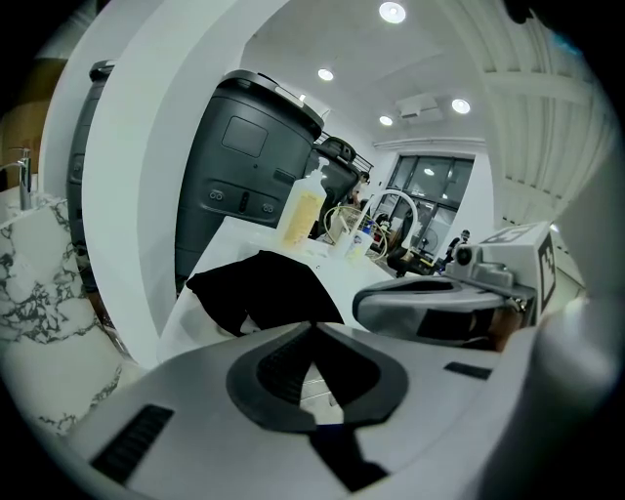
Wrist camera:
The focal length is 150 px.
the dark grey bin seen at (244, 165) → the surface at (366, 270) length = 670mm
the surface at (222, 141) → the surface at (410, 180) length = 7022mm
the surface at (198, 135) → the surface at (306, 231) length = 546mm
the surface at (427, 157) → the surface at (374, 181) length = 2561mm
